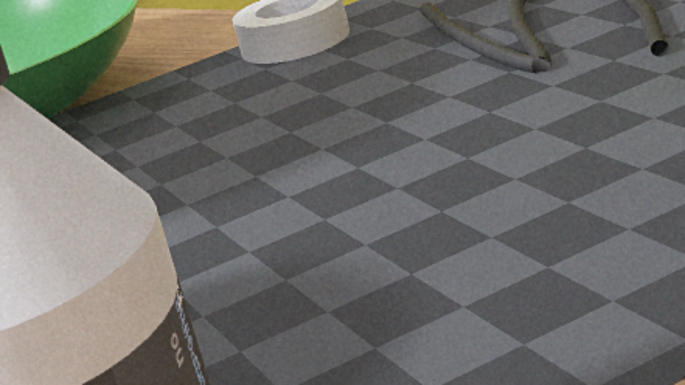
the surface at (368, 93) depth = 22.4 inches
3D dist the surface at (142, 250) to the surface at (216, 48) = 18.6 inches
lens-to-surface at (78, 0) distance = 27.9 inches
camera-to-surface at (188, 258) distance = 18.1 inches
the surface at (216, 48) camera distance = 27.1 inches
